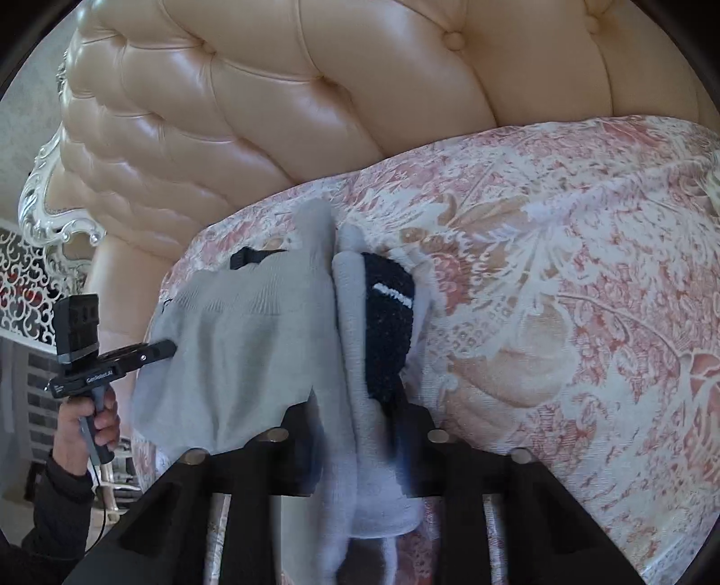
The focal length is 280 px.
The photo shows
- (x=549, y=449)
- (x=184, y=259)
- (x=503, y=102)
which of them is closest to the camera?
(x=549, y=449)

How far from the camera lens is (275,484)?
6.1 cm

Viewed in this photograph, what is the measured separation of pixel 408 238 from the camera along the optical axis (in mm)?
168

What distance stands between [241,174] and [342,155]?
150 millimetres

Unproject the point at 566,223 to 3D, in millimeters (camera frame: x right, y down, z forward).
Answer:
(108, -45, 107)

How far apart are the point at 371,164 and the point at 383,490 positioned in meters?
0.288

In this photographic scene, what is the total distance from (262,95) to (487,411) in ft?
1.009

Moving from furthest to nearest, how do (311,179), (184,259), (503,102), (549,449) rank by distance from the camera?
(184,259) → (311,179) → (503,102) → (549,449)

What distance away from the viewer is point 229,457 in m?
0.068

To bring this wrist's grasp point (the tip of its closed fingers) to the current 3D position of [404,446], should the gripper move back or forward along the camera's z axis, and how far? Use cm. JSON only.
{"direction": "back", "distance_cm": 5.3}

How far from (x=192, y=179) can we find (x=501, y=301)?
429 millimetres

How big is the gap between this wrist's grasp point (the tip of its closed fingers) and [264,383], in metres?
0.058

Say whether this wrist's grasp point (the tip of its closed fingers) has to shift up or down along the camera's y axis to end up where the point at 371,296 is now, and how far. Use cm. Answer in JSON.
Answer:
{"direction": "up", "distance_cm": 4.2}

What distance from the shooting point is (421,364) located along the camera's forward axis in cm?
12.8

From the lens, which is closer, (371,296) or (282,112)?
(371,296)

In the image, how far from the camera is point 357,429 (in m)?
0.095

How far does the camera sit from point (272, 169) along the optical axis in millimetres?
305

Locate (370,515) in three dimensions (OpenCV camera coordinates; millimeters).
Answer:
(5, 80, 86)

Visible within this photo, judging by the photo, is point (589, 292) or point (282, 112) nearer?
point (589, 292)

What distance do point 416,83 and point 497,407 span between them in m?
0.239

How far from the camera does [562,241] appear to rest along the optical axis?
0.106 meters

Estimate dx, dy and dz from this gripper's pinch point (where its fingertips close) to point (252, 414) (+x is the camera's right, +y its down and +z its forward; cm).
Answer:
(-6.3, 2.4, 1.7)

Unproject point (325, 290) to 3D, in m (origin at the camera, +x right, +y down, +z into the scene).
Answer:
(-0.015, -0.009, 0.127)

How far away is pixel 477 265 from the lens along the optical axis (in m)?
0.130

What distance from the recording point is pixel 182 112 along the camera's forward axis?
0.212m

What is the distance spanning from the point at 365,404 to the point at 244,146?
1.052ft

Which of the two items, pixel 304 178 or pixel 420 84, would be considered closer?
pixel 420 84
